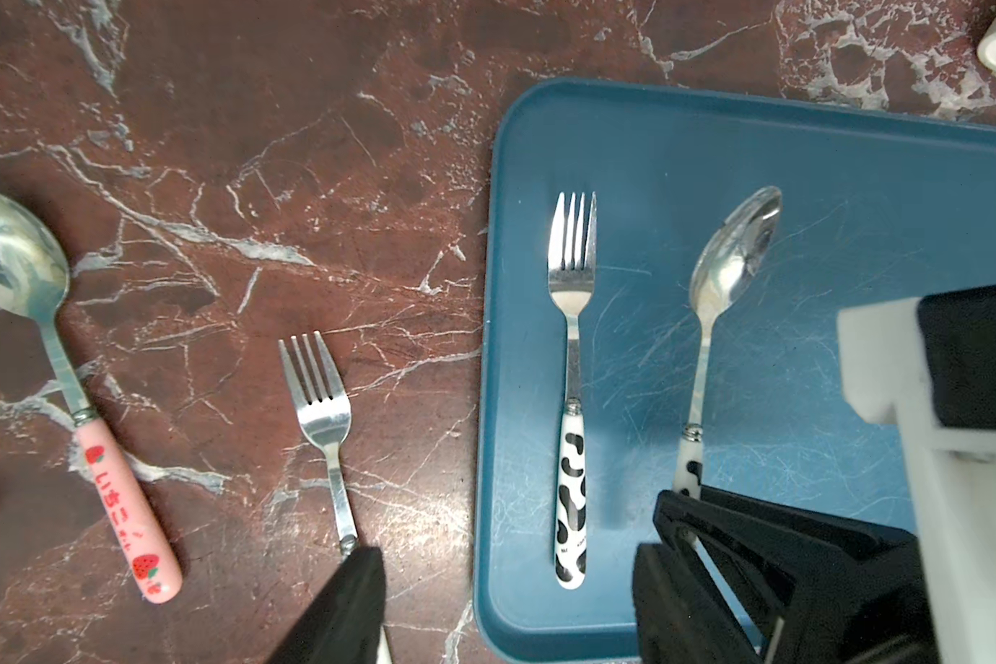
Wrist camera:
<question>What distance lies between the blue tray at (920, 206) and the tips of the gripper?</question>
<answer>0.304 meters in a straight line.</answer>
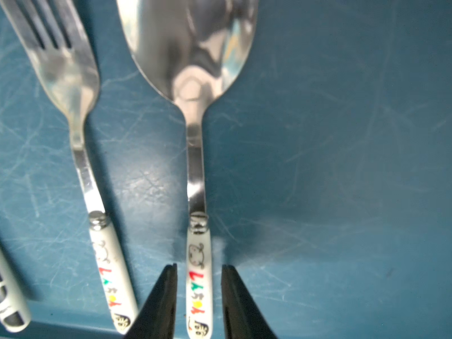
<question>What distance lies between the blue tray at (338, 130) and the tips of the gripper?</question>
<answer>0.085 meters in a straight line.</answer>
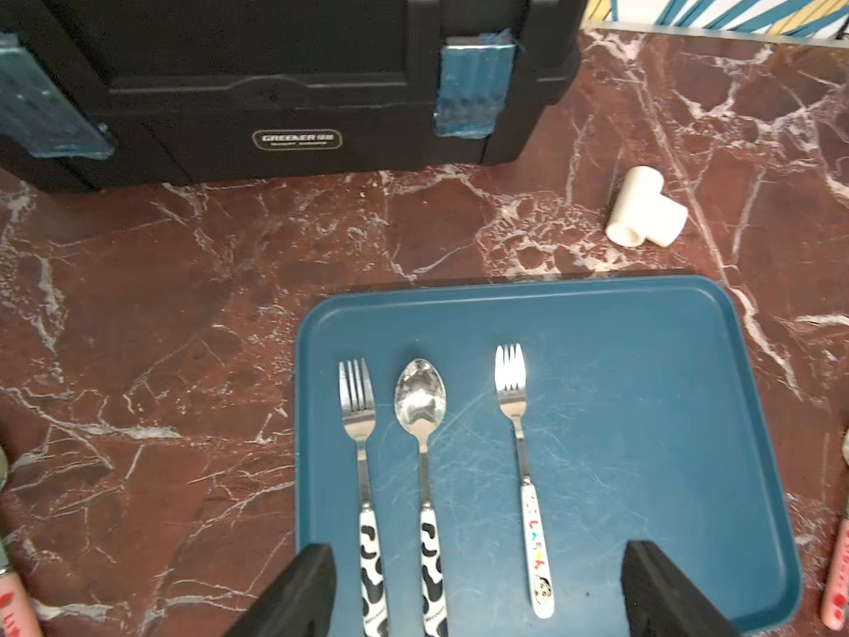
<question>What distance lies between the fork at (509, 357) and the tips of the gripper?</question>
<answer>0.247 meters in a straight line.</answer>
